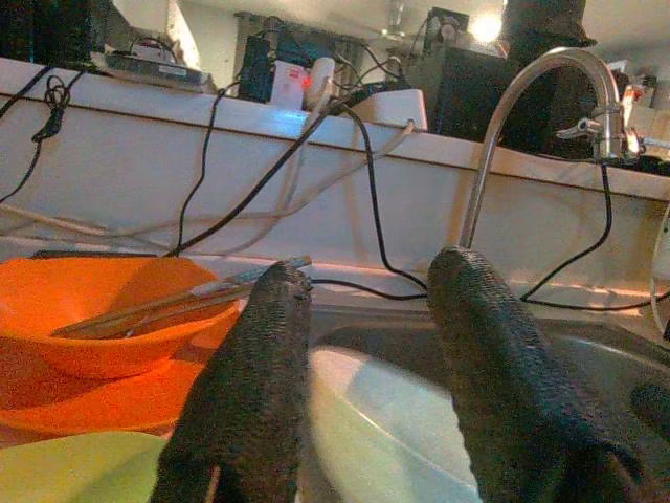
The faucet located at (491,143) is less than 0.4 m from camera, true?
no
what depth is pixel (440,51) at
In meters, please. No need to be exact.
0.68
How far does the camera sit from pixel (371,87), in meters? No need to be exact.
0.55
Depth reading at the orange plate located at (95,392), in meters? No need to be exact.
0.31
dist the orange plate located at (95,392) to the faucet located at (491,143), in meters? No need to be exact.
0.52
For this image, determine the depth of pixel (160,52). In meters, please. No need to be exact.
0.49
